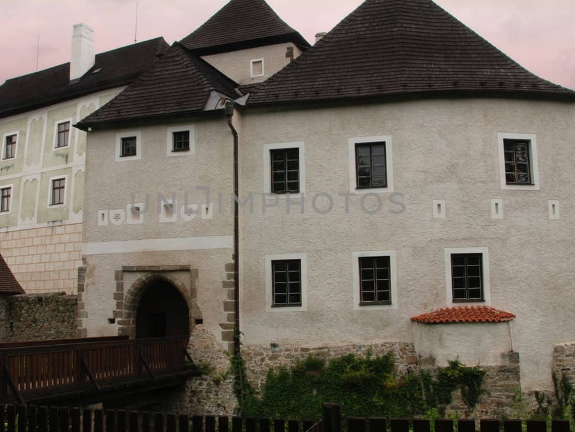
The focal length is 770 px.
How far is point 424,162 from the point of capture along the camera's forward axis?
18139 millimetres

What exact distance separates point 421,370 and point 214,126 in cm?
785

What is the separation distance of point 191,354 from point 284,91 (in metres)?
6.91

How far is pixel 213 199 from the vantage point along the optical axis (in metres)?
19.2

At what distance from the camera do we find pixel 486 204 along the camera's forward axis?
1790 cm

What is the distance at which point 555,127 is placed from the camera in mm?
18539

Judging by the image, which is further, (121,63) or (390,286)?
(121,63)

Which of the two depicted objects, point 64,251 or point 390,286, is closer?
point 390,286

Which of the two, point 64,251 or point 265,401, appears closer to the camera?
point 265,401

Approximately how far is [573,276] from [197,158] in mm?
9457

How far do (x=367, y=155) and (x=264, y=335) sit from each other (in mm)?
5014

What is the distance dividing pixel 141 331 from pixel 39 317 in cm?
612

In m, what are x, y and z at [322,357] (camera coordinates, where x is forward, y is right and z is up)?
(17.87, 0.80, -3.27)

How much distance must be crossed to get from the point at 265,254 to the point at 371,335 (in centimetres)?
321

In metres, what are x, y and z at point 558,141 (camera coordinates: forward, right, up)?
(18.50, 6.48, 1.79)

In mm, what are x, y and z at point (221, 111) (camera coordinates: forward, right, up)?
(19271, -1665, 2636)

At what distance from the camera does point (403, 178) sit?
1818 centimetres

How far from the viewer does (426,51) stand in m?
19.3

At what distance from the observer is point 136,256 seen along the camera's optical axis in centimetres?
1960

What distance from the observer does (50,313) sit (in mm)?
25452

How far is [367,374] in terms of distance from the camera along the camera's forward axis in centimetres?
1724
